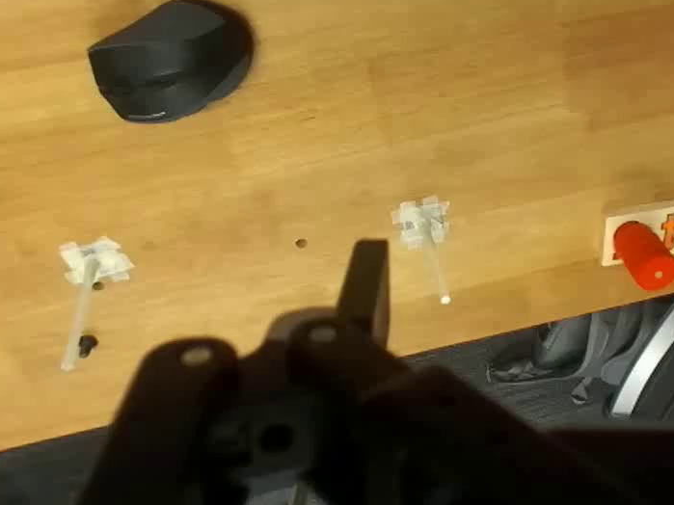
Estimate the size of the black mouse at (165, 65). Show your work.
Real span: about 10.2 cm
Edges: (105, 99), (246, 21)
Span in pixels = sqrt((246 - 105)^2 + (99 - 21)^2) = 161 px
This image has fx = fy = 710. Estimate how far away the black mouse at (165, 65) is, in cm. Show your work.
Depth = focal length * real span / span in pixels = 710 * 10.2 / 161 = 45.0 cm
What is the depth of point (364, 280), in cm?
13.5
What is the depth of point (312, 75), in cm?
49.7
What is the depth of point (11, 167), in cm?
48.7
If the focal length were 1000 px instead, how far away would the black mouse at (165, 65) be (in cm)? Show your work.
Depth = focal length * real span / span in pixels = 1000 * 10.2 / 161 = 63.4 cm
